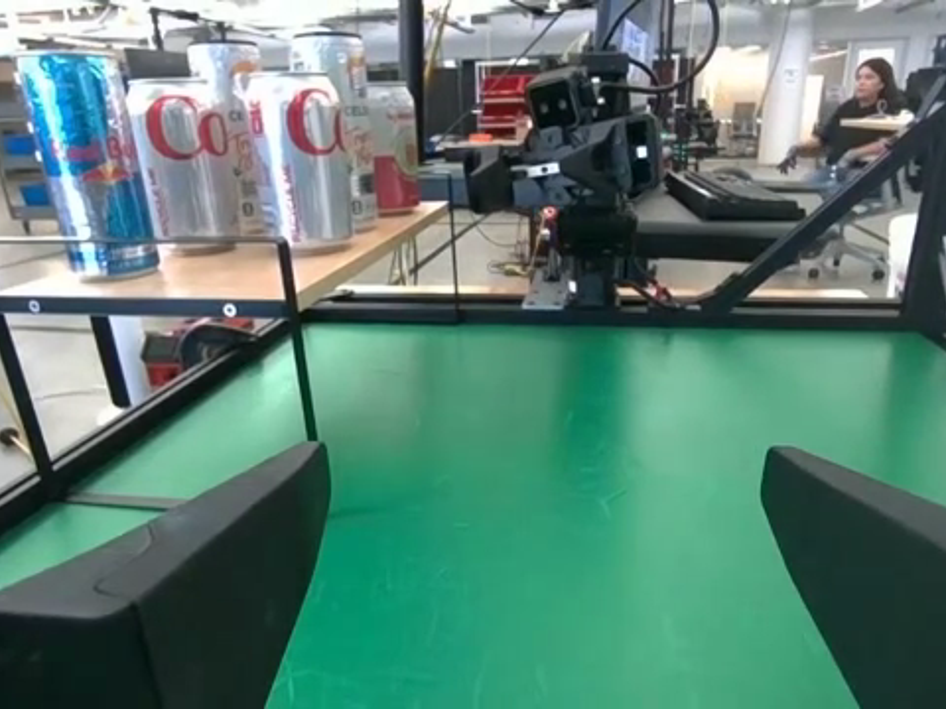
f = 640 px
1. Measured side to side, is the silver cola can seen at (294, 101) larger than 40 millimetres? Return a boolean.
true
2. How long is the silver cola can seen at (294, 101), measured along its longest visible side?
around 117 millimetres
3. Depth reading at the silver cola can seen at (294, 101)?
around 422 millimetres
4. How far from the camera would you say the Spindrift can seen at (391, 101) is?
around 578 millimetres
